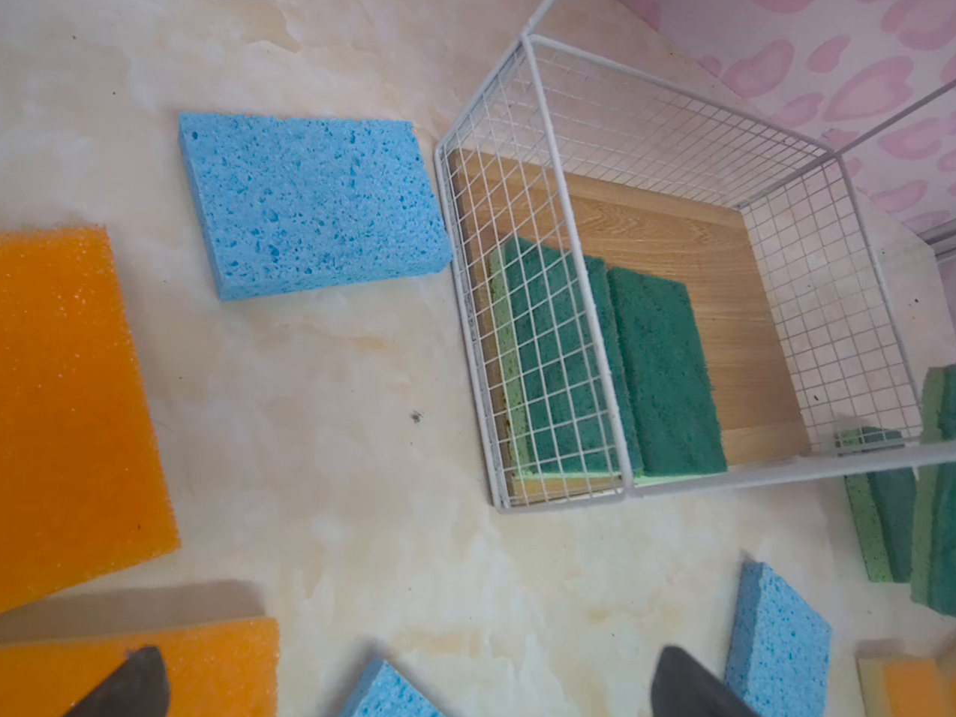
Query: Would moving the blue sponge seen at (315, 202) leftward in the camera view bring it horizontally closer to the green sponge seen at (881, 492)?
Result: No
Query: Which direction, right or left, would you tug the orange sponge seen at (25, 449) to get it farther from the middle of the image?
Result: Left
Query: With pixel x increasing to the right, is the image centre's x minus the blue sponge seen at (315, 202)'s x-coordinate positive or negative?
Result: Positive
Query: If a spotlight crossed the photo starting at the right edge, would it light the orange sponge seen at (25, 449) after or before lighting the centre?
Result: After
